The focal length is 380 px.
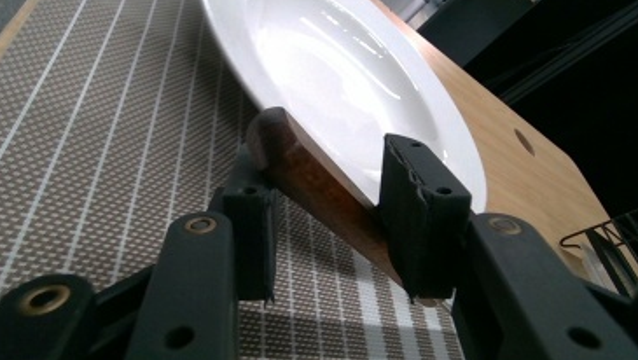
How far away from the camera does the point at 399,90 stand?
28.2cm

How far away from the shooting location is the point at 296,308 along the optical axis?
14.4 cm

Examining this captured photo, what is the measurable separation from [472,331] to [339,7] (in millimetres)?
249

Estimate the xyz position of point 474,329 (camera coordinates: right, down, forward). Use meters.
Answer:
(0.030, 0.029, 0.076)

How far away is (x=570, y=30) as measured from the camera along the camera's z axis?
1612mm

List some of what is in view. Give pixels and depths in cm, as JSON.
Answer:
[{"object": "white plate", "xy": [346, 60], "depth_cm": 27.3}]

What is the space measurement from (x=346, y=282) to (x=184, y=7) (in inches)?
6.36

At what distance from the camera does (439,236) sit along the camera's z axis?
0.08m

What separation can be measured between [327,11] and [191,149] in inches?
6.67

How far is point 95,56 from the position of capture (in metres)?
0.14

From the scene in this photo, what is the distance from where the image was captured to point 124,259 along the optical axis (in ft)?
0.37

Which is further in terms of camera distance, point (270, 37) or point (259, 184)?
point (270, 37)

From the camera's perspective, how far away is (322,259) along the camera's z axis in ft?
0.55

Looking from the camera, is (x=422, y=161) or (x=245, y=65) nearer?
(x=422, y=161)

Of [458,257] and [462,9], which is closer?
[458,257]

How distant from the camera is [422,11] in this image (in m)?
2.21

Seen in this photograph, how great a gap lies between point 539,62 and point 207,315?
1889mm

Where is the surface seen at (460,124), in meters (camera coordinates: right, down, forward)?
(0.102, -0.040, 0.278)
